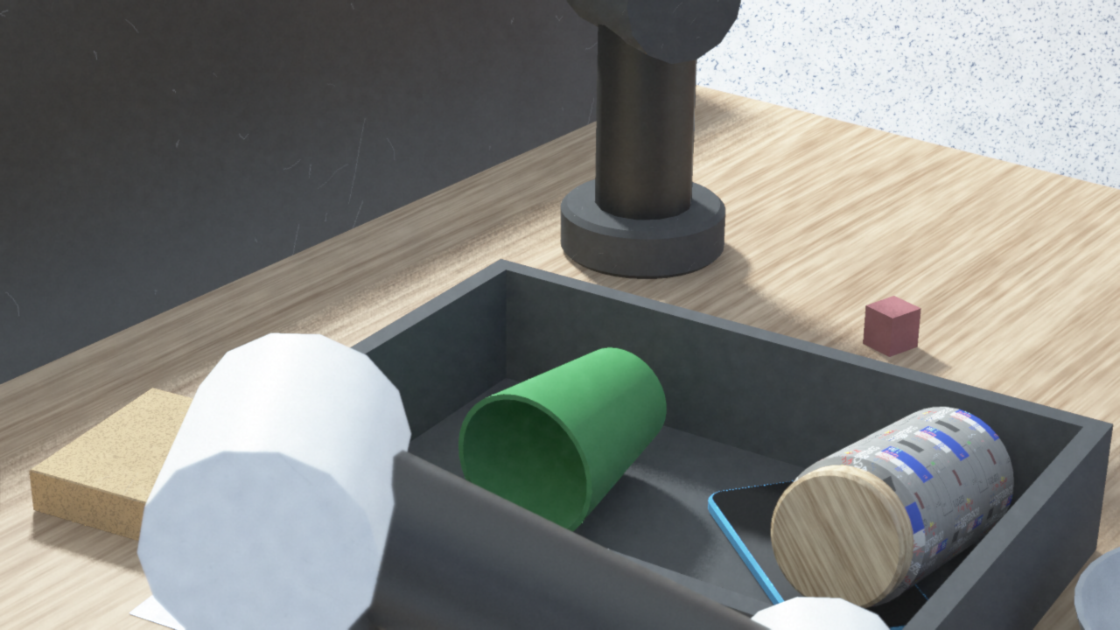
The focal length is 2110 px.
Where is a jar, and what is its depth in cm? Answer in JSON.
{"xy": [892, 507], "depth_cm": 96.4}
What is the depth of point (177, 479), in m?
0.473
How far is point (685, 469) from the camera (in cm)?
118.0
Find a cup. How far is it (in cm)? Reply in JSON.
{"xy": [542, 454], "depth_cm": 115.5}
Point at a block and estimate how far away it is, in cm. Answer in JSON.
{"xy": [892, 325], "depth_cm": 131.1}
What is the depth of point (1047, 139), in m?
3.519
